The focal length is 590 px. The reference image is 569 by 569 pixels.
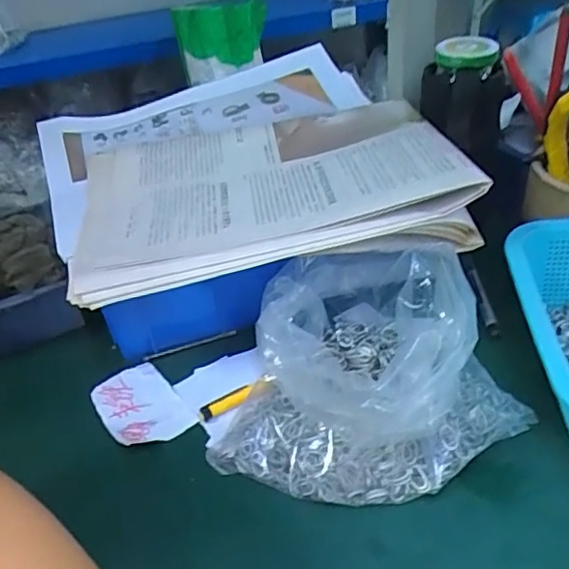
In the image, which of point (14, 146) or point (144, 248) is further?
point (14, 146)

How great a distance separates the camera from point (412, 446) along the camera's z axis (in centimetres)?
35.3

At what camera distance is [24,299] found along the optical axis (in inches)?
17.86

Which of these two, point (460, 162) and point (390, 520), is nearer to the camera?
point (390, 520)

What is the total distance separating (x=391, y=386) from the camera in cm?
30.8

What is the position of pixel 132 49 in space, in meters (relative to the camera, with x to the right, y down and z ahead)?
(-0.638, -0.983, 2.468)

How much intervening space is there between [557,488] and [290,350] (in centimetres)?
17.9

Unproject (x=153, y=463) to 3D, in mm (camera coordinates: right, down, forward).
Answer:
(-87, 118, 390)

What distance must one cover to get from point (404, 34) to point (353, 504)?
351 millimetres

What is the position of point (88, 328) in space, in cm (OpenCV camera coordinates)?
(-16.6, 3.7, 49.9)

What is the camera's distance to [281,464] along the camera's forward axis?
0.37 m

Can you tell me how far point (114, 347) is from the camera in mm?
481

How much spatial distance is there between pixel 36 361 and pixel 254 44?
4.263 ft

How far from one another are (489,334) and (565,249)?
83mm

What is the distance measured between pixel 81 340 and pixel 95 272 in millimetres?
126

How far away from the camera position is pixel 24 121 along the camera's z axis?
7.836 feet

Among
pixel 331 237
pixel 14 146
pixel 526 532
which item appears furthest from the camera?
pixel 14 146

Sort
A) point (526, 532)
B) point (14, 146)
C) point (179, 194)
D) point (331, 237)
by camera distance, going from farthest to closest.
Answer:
point (14, 146)
point (179, 194)
point (331, 237)
point (526, 532)

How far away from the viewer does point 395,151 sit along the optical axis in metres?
0.44

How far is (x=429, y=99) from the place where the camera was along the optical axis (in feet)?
1.56

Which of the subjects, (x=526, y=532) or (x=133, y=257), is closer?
(x=526, y=532)

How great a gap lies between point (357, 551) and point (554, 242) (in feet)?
0.82

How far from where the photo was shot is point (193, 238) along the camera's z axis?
1.321 ft
